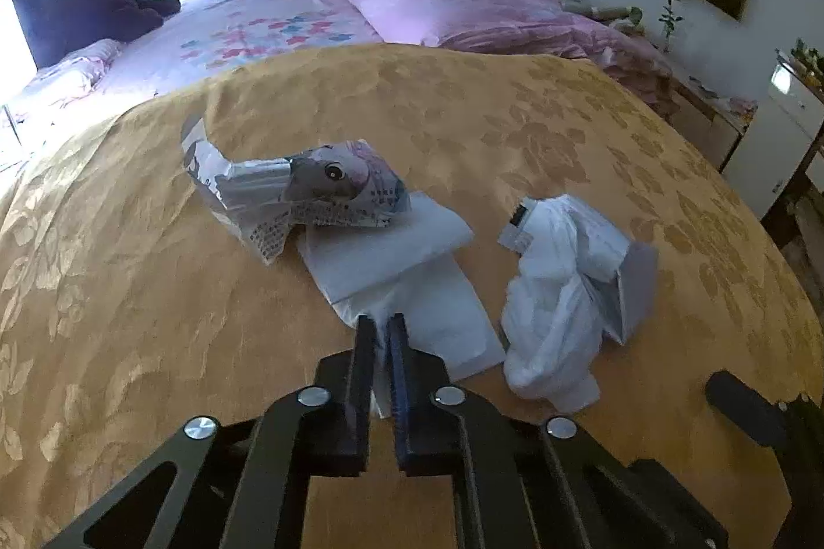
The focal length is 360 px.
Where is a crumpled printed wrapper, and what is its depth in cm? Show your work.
Location: (312, 197)
Opposite edges: (195, 185), (399, 213)
Apparent size = √((399 - 195)² + (213 - 185)²) = 206 px
Actual size ≈ 7.7 cm
Distance from the camera = focal length · actual size / apparent size = 360 · 7.7 / 206 = 13.5 cm
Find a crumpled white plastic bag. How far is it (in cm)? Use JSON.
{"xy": [556, 314], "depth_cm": 11.0}
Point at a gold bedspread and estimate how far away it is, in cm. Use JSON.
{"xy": [143, 319], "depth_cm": 12.6}
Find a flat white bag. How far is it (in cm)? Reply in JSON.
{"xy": [416, 273], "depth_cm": 13.7}
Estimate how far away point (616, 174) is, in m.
0.203
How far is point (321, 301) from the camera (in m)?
0.138
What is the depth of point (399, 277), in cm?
13.3
